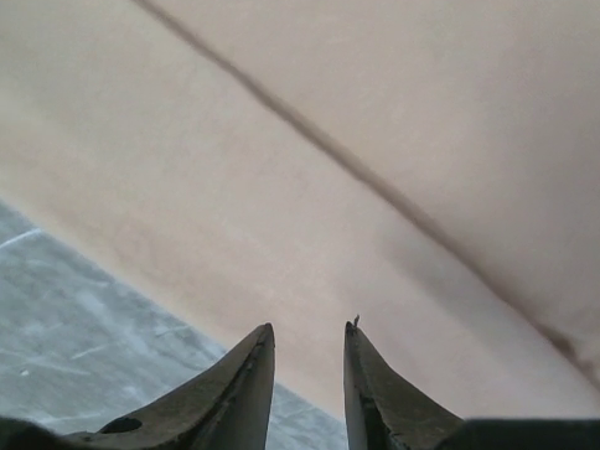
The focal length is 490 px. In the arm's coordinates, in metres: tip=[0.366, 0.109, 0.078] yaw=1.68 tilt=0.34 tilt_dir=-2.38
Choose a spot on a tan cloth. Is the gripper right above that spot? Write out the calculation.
Tan cloth: at (531, 135)
Spot straight below the gripper: (347, 232)
Offset right in the picture ≈ 0.063 m
Offset up in the picture ≈ 0.045 m
Picture right, in the arm's axes = (cos(yaw), sin(yaw)) = (cos(1.68), sin(1.68)) = (-0.109, 0.994)
Picture up, in the arm's axes = (-sin(yaw), cos(yaw)) = (-0.994, -0.109)
Move = offset right · picture right + offset up · picture up = 0.063 · (-0.109, 0.994) + 0.045 · (-0.994, -0.109) = (-0.052, 0.058) m
Target = tip + move = (0.366, 0.109) + (-0.052, 0.058) = (0.314, 0.167) m
Distance to move = √((-0.052)² + 0.058²) = 0.078 m
Lined up (within 0.02 m)? 0.078 ≥ 0.02, so no
